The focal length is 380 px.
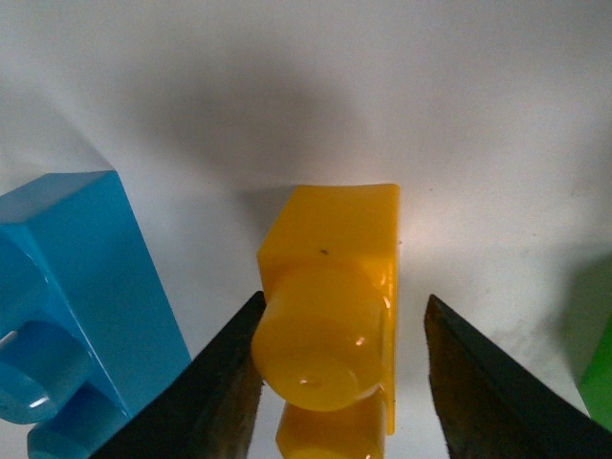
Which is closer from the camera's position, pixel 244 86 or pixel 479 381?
pixel 479 381

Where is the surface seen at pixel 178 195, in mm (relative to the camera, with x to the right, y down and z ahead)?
(-45, -14, 134)

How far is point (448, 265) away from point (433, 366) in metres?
0.042

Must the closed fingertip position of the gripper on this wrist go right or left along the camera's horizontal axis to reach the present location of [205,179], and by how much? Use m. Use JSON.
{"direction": "left", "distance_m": 0.044}

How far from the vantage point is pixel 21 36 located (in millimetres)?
119

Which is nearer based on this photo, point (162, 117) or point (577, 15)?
point (577, 15)

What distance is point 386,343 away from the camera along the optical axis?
80 mm

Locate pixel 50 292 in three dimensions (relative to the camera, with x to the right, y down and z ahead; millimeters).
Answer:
(-82, 18, 121)

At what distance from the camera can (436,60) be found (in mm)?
92

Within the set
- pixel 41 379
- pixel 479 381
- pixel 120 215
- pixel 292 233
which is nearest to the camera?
pixel 479 381

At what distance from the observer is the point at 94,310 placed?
0.130 metres

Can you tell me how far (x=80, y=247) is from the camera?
12.4 cm

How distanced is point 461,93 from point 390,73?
18 mm

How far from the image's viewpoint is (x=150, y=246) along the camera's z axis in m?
0.152

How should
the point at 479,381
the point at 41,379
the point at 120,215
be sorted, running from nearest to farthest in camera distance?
1. the point at 479,381
2. the point at 41,379
3. the point at 120,215

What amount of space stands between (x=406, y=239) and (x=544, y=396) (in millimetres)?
59

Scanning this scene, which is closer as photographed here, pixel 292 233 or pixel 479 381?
pixel 479 381

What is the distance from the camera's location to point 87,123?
0.427ft

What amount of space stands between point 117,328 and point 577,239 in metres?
0.152

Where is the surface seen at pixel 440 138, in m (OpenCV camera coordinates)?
(0.035, -0.026, 0.100)

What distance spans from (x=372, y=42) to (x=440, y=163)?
3.6 centimetres

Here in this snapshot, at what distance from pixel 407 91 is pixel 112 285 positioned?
11.7cm

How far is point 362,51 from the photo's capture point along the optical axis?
0.095 m

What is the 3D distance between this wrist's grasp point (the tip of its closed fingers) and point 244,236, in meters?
0.049

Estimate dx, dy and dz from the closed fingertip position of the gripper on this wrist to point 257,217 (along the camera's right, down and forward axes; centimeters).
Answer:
(-2.6, -2.4, 2.6)

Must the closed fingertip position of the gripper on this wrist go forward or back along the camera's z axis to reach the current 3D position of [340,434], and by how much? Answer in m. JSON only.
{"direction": "back", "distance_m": 0.020}

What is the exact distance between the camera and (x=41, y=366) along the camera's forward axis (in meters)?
0.119
